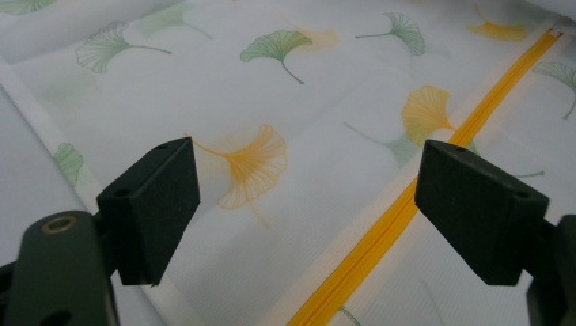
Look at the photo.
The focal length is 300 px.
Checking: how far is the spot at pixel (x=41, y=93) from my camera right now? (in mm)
182
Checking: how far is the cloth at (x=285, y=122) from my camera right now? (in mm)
184
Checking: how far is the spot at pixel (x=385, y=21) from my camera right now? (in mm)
255
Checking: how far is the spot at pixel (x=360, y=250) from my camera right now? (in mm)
144
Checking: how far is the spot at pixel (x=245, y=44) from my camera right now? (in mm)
225
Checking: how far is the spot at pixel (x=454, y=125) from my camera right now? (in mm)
195
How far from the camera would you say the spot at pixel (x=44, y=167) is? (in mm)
154
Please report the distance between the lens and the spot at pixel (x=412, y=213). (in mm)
158
